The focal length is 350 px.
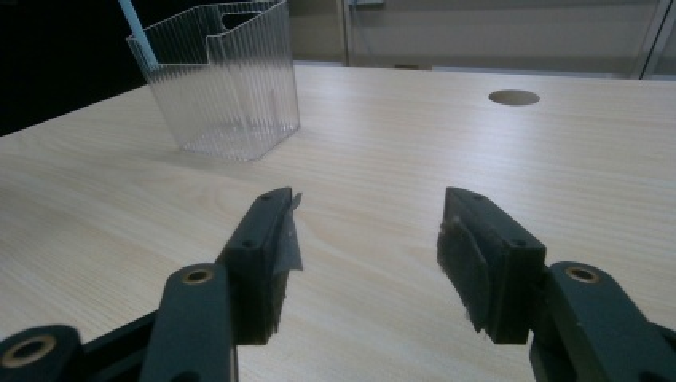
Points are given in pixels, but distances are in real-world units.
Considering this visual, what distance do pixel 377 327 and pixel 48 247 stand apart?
22.7cm

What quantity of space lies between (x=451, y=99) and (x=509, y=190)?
17.7 centimetres

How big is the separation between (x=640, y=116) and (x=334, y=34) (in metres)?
1.705

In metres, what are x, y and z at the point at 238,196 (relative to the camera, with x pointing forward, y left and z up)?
(0.260, 0.074, -0.005)

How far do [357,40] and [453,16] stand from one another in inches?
19.05

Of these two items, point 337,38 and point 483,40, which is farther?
point 337,38

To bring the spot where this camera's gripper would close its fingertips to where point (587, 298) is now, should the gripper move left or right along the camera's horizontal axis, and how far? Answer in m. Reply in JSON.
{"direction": "right", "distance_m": 0.034}

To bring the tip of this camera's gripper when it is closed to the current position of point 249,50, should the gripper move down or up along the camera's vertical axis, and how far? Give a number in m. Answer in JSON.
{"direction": "up", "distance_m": 0.114}

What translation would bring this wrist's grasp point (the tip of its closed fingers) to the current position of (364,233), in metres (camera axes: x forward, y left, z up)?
(0.101, -0.008, -0.020)

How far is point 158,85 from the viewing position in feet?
0.981

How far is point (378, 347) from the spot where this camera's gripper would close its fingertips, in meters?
0.074

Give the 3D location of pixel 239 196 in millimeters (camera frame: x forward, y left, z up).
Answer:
(260, 73, -5)

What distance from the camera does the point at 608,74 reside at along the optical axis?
1356 millimetres

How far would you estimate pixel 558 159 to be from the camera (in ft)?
0.848

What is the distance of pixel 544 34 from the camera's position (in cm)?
140.6

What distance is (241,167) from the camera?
29.7cm

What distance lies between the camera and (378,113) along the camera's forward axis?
0.367 metres

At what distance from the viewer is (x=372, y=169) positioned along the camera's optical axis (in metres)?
0.274

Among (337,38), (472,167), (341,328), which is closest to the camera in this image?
(341,328)

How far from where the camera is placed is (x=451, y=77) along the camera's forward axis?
44.2 cm

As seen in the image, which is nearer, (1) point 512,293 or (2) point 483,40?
(1) point 512,293

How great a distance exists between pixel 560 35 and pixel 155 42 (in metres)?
1.586

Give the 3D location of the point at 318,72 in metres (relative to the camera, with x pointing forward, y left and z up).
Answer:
(0.526, 0.029, 0.179)

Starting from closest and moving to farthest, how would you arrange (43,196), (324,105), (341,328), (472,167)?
(341,328) → (472,167) → (43,196) → (324,105)

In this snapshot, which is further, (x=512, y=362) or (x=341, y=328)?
(x=341, y=328)

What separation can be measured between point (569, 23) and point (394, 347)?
5.386ft

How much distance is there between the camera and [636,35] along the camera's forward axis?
1242 mm
